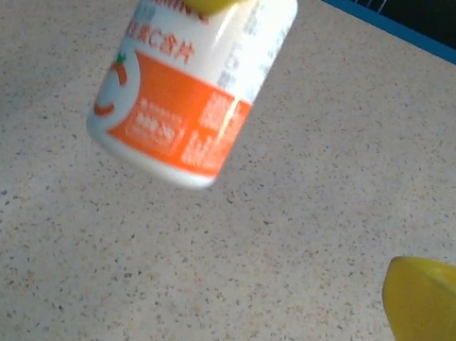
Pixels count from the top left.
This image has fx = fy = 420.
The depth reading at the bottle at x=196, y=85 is 4.1 inches.
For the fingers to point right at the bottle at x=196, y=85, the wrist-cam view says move up.
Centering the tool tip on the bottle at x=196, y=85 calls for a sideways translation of 0.1 inches to the right.
